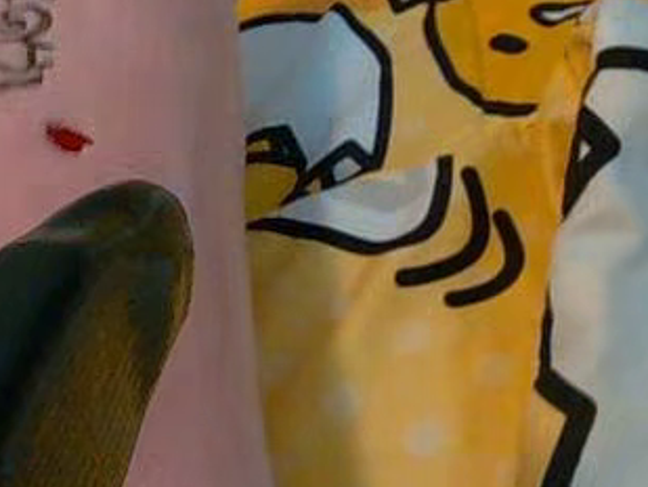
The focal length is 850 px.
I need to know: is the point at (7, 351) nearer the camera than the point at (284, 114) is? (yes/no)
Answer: Yes.
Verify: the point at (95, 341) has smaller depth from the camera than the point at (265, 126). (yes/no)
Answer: Yes.
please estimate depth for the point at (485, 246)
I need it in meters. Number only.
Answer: 0.26
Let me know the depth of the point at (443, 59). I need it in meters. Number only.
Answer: 0.33
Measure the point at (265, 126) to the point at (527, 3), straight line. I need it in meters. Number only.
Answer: 0.12
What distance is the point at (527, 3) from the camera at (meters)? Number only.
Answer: 0.34
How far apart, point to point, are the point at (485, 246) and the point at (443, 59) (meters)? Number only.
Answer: 0.11
